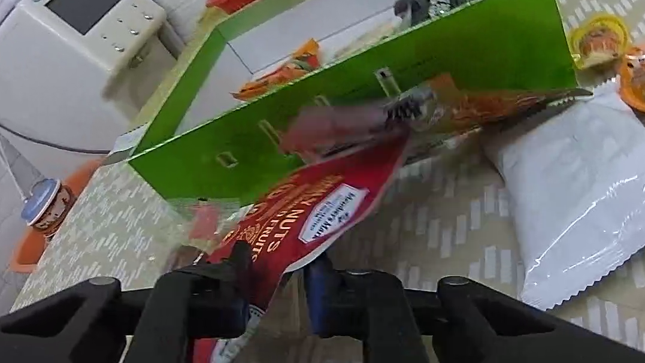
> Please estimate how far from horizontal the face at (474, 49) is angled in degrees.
Approx. 90°.
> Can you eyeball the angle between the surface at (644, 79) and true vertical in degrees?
Approx. 85°.
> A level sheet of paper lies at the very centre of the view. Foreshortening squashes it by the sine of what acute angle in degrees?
Approx. 35°.
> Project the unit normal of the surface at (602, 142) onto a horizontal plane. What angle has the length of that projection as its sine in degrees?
Approx. 15°.
